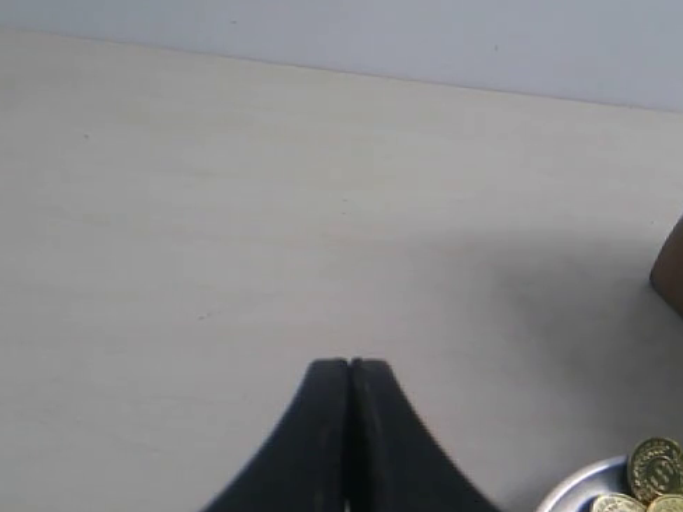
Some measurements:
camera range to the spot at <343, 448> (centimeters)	9.2
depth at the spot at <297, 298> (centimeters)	39.9
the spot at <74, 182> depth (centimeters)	45.5
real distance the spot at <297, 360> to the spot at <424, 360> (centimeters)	7.0
